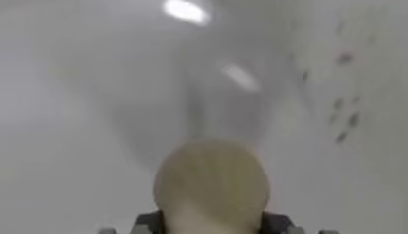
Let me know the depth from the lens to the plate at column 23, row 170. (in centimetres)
28.5 cm, roughly.
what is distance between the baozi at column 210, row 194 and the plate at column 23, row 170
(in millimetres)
About 149 mm.
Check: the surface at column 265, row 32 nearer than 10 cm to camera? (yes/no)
no
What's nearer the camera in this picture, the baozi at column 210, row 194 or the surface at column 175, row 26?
The baozi at column 210, row 194 sits closer.
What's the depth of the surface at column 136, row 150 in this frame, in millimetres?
I'd say 298 mm.
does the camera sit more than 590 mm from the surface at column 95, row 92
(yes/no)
no
